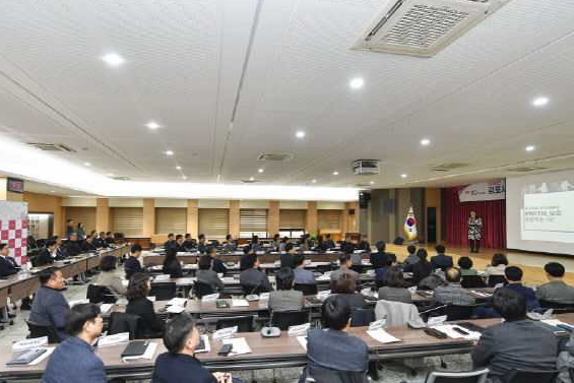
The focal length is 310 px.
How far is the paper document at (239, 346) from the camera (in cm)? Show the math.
Edge pixels: (222, 344), (246, 341)
Actual size ~ 20.7 cm
Apparent size = sqrt((246 - 222)**2 + (344 - 341)**2) = 24 px
Depth = focal length * actual size / apparent size = 310 * 20.7 / 24 = 267.4 cm
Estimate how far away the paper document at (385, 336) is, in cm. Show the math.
Edge pixels: (365, 332), (401, 340)
Actual size ~ 34.1 cm
Apparent size = sqrt((401 - 365)**2 + (340 - 332)**2) = 37 px
Depth = focal length * actual size / apparent size = 310 * 34.1 / 37 = 285.7 cm
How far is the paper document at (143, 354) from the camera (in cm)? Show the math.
Edge pixels: (122, 353), (156, 350)
Actual size ~ 27.9 cm
Apparent size = sqrt((156 - 122)**2 + (353 - 350)**2) = 34 px
Depth = focal length * actual size / apparent size = 310 * 27.9 / 34 = 254.4 cm
